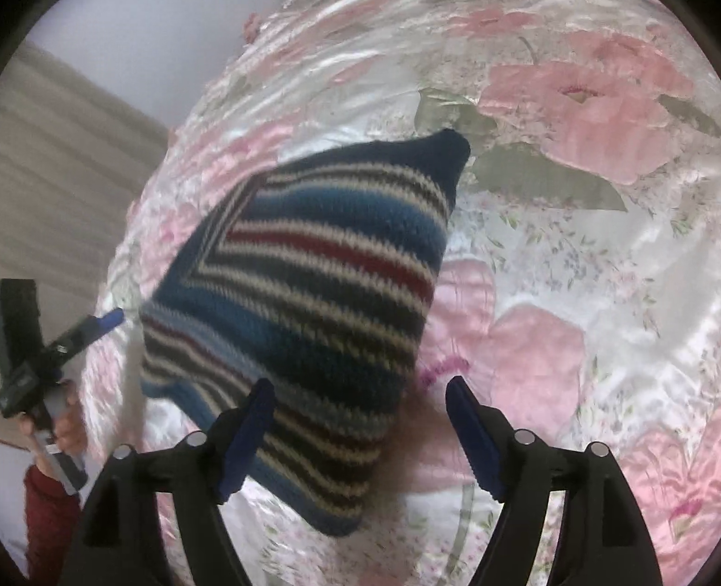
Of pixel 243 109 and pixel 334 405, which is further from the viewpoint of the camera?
pixel 243 109

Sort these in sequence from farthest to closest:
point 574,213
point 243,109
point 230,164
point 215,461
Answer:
1. point 243,109
2. point 230,164
3. point 574,213
4. point 215,461

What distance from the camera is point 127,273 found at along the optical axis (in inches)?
17.71

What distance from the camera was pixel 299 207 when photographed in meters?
0.19

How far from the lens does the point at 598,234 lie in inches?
5.73

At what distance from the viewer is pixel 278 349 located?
0.15 meters

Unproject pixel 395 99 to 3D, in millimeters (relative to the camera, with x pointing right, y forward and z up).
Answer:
(41, 274, 226)

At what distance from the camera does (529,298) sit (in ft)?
0.54

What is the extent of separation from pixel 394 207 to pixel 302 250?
0.196 ft

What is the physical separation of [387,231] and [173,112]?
1.31 m

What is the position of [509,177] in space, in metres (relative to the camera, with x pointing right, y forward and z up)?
(0.120, 0.194, 0.094)

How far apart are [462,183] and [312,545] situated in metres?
0.32

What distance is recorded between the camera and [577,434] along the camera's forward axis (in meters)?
0.12

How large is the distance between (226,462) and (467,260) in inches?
7.46

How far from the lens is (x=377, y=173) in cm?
16.7

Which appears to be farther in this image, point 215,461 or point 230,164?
point 230,164

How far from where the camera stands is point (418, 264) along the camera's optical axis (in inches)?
6.11

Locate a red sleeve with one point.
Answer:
(48, 513)
